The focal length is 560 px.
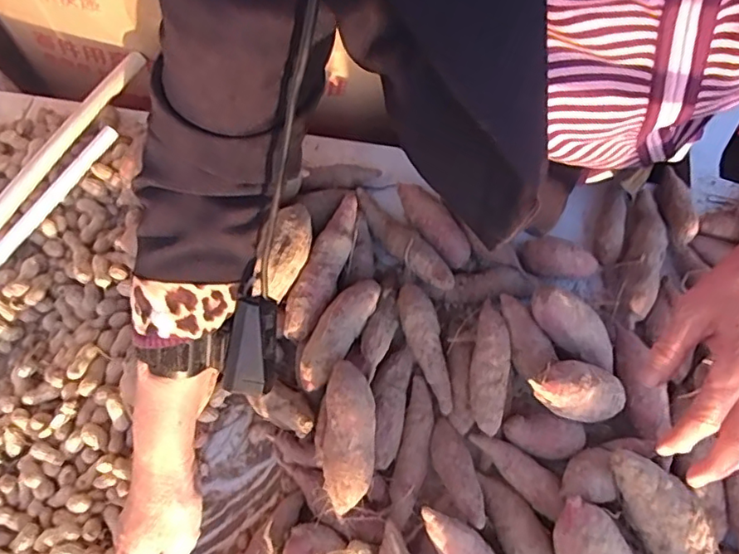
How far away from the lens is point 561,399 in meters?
0.46

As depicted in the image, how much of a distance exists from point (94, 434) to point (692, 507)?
0.52 m

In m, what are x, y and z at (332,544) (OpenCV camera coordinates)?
(-0.030, 0.220, 0.462)

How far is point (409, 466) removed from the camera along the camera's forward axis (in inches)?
19.75

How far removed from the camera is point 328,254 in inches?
21.33

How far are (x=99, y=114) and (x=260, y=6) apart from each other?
454 millimetres

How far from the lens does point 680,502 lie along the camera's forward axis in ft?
1.47

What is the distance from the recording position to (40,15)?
0.65 meters

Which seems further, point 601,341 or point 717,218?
point 717,218

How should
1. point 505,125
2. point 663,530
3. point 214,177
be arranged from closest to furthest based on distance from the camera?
point 505,125 < point 214,177 < point 663,530

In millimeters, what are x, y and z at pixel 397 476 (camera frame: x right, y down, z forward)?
(26, 179, 504)

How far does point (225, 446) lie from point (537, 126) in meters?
0.42

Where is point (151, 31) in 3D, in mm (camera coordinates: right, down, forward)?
(-243, -274, 632)

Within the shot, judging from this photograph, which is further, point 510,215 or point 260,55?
point 510,215

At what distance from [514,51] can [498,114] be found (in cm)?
2.9

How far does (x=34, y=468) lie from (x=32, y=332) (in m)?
0.14

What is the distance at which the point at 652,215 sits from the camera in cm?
59.0

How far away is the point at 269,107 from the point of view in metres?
0.32

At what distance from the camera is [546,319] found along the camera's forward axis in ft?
1.67

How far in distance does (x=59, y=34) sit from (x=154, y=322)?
1.595ft

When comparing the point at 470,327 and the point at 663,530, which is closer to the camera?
the point at 663,530

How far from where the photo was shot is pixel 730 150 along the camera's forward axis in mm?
389

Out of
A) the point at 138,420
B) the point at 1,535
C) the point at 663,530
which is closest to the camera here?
the point at 138,420
